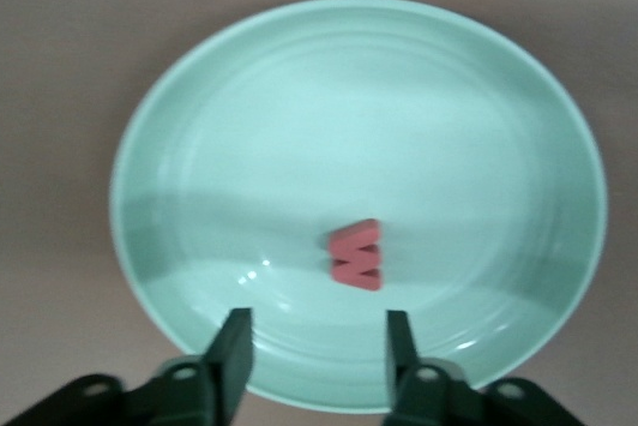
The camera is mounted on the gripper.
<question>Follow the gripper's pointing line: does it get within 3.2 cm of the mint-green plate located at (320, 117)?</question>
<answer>no</answer>
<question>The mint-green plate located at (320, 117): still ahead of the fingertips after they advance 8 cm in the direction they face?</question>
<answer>no</answer>
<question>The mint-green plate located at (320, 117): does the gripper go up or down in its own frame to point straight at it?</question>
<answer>up</answer>
